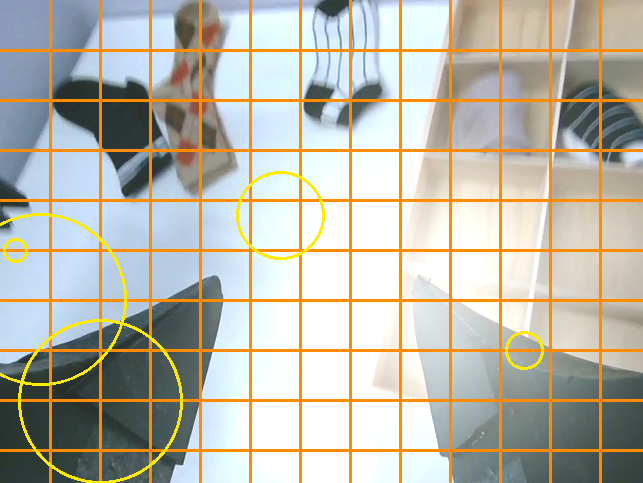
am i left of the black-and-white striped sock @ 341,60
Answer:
yes
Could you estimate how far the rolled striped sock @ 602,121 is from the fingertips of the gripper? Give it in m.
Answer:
~0.320 m
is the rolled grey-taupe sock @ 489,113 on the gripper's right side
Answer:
yes
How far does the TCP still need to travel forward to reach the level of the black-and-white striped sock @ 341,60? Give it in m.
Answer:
~0.410 m
